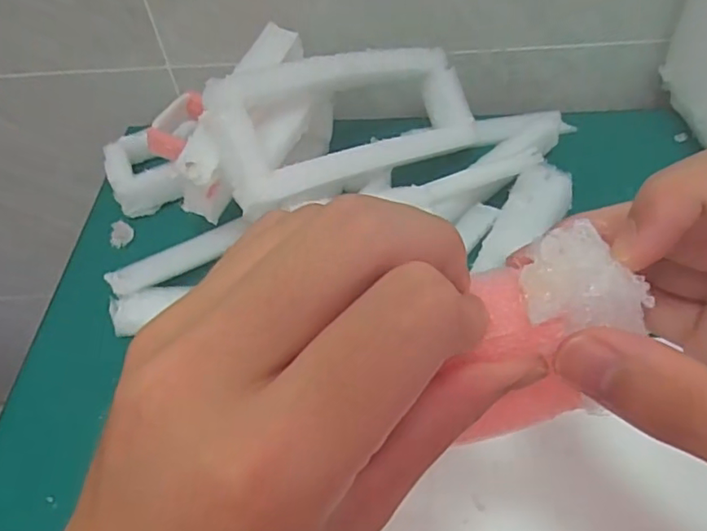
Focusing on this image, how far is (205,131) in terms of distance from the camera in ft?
1.391

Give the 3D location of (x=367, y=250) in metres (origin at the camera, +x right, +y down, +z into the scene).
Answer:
(0.003, -0.003, 0.108)

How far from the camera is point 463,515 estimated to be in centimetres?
34.9

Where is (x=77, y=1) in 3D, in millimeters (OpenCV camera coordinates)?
(-268, -257, 562)

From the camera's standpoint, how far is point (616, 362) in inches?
5.31

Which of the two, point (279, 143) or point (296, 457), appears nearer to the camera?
point (296, 457)

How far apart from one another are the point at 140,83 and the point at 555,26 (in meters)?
0.439

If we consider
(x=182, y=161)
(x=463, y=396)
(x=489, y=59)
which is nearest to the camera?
(x=463, y=396)

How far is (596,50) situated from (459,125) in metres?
0.183

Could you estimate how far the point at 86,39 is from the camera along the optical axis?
1.939 feet

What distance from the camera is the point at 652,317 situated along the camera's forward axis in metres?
0.188

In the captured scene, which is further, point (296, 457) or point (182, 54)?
point (182, 54)

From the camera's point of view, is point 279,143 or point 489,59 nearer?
point 279,143

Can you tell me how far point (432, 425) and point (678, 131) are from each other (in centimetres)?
54.4

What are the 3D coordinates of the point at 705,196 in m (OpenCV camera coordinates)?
(0.079, -0.015, 0.129)

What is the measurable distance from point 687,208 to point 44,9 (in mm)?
624

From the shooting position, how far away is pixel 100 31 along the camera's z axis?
584mm

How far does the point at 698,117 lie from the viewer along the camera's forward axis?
527mm

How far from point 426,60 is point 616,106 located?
0.804 feet

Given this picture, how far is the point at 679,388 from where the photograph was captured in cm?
13.0

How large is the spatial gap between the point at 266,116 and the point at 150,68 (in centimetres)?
25.7

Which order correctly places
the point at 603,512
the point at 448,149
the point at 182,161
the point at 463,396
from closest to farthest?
the point at 463,396 → the point at 603,512 → the point at 182,161 → the point at 448,149

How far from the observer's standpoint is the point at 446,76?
21.00 inches
